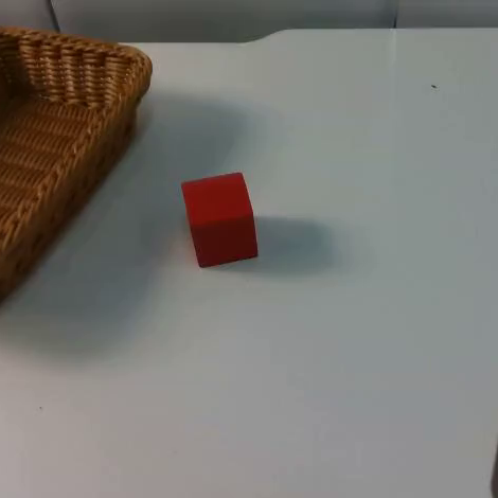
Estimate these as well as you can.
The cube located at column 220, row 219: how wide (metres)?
0.047 m
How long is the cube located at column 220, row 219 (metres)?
0.068 m
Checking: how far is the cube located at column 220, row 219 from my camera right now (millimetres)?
475 mm
